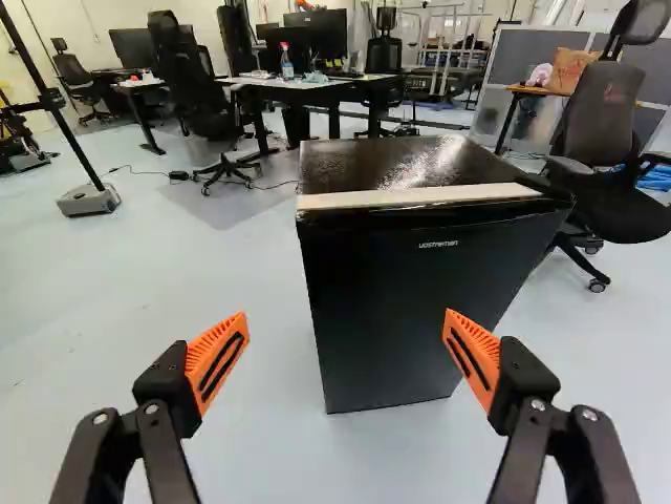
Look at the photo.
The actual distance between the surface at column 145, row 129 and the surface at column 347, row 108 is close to 326.5 centimeters.
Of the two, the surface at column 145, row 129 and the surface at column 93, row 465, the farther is the surface at column 145, row 129.
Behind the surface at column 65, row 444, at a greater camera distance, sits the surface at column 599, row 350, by 24.7 centimeters.
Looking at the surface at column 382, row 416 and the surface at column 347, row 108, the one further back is the surface at column 347, row 108.
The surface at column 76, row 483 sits 7.7 centimeters from the camera.
